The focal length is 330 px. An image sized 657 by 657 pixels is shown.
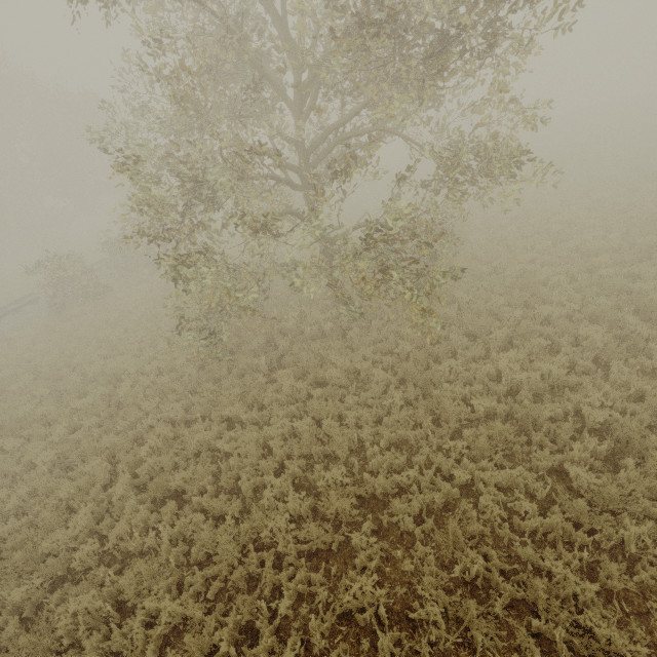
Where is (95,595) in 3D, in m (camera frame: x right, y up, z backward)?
(-4.02, -4.62, -5.68)

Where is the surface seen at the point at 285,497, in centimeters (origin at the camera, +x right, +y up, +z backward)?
(-84, -333, -648)

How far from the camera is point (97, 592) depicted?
18.6 feet

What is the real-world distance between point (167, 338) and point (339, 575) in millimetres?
11082

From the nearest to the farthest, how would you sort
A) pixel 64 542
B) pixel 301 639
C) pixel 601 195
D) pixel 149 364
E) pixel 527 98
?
pixel 301 639, pixel 64 542, pixel 149 364, pixel 601 195, pixel 527 98

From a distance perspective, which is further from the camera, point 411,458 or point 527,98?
point 527,98

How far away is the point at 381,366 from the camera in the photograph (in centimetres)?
923

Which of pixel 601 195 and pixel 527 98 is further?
pixel 527 98

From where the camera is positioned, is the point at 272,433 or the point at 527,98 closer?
the point at 272,433

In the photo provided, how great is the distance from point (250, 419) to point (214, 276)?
12.7 ft

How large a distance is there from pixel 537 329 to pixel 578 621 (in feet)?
20.7

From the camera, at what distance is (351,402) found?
8453 mm

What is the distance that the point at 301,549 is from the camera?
238 inches

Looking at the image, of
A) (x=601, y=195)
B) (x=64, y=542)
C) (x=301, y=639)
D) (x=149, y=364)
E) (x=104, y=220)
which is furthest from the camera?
(x=104, y=220)

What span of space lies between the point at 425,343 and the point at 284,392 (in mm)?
4414

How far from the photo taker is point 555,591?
4.66 metres

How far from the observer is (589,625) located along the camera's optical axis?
13.7 feet

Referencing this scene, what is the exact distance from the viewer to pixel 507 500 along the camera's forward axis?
19.5 ft

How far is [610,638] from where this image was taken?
4391 millimetres

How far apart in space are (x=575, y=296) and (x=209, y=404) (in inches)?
442

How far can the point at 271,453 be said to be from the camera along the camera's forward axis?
26.2ft

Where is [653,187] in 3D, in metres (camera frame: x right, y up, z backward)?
(14.76, 6.41, -14.92)
